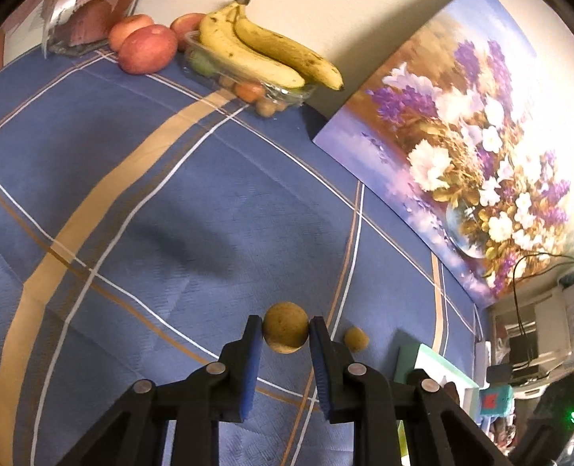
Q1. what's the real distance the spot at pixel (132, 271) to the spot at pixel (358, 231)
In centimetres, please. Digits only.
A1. 24

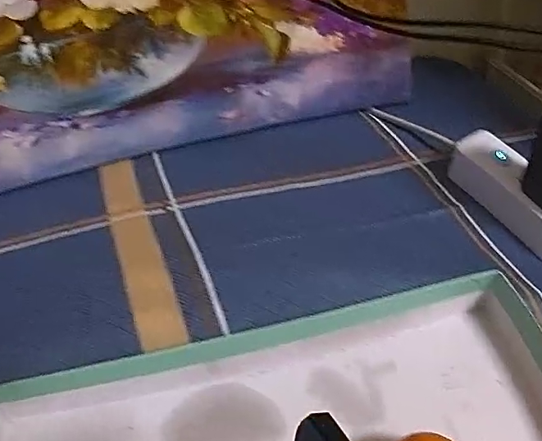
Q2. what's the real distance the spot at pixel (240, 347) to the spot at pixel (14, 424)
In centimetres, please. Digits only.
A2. 12

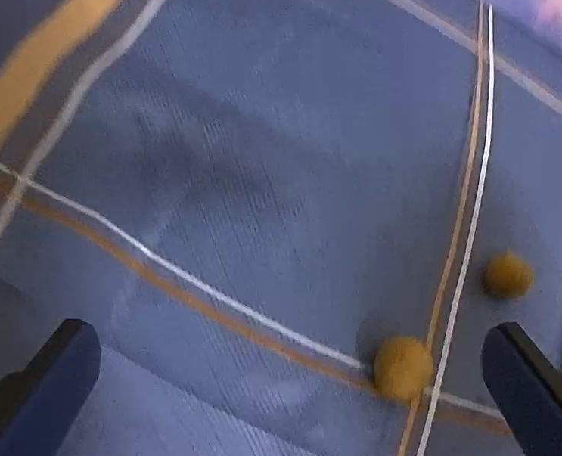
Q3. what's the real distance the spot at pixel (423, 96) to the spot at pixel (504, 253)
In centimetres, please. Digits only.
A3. 10

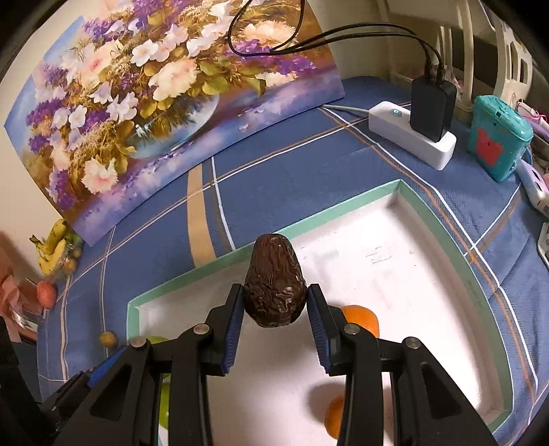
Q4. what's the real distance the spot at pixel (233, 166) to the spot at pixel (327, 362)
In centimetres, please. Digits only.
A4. 26

